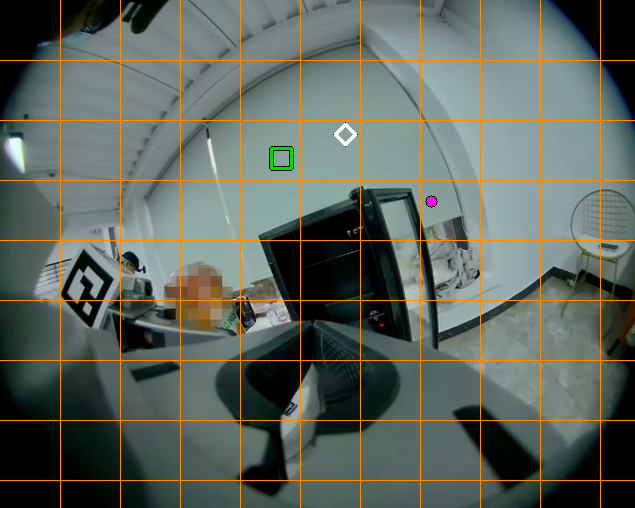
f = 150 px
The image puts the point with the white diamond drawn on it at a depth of 90 centimetres.
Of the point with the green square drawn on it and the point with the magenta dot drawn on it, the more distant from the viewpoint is the point with the green square drawn on it.
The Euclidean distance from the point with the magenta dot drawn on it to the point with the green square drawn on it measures 115 centimetres.
